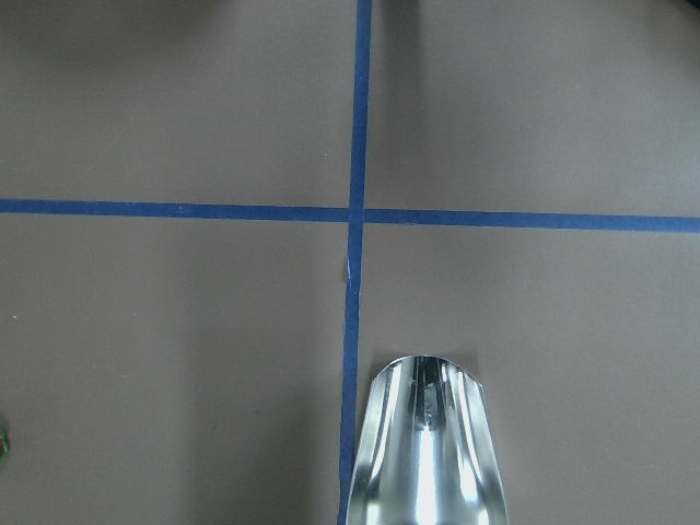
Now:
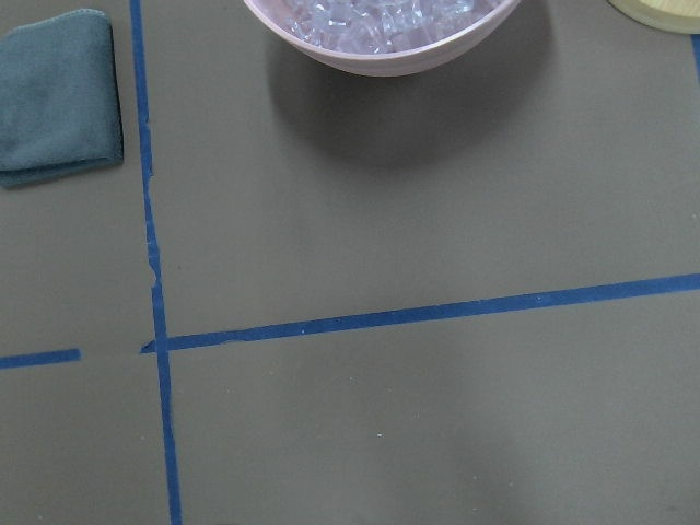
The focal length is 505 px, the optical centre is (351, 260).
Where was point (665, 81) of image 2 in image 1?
[328, 24]
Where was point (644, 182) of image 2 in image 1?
[292, 115]
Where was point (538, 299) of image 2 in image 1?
[180, 209]
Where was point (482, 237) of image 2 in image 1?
[141, 143]
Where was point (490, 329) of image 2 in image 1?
[132, 231]
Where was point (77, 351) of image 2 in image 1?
out of view
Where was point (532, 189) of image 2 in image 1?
[193, 104]
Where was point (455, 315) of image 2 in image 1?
[103, 213]
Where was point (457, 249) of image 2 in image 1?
[116, 150]
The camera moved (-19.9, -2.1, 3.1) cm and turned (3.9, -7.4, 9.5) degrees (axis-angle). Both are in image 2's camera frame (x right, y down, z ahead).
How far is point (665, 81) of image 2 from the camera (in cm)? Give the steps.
Match in image 1: (328, 24)
Lens distortion: small
Corrected for the turn = (328, 24) rotated by (-3.9, 7.4, -9.5) degrees = (358, 66)
Shift in x = 358 - 665 = -307 px
Pixels from centre = 358 - 351 = 7 px
Depth = (focal length * move right - pixels from centre * move ahead) / shift = (505 * (-19.9) - 7 * 3.1) / (-307) = (-10049.5 - 21.7) / (-307) = -10071.2 / (-307) = 32.8 cm
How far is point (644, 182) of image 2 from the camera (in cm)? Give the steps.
Match in image 1: (292, 115)
Lens distortion: small
Corrected for the turn = (292, 115) rotated by (-3.9, 7.4, -9.5) degrees = (338, 159)
Shift in x = 338 - 644 = -306 px
Pixels from centre = 338 - 351 = -13 px
Depth = (focal length * move right - pixels from centre * move ahead) / shift = (505 * (-19.9) - (-13) * 3.1) / (-306) = (-10049.5 - (-40.3)) / (-306) = -10009.2 / (-306) = 32.7 cm
